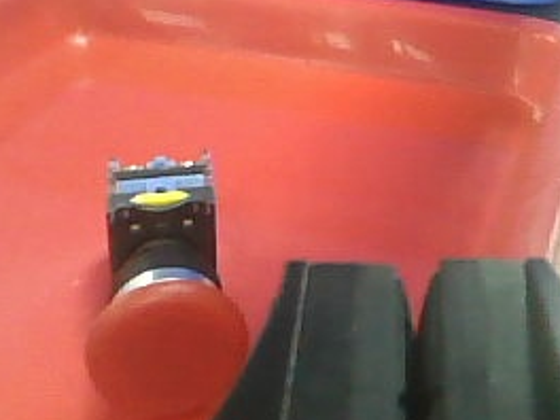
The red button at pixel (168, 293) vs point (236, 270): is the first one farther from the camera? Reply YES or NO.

NO

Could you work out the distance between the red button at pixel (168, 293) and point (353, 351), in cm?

16.7 cm

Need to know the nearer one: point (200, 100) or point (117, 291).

Point (117, 291)

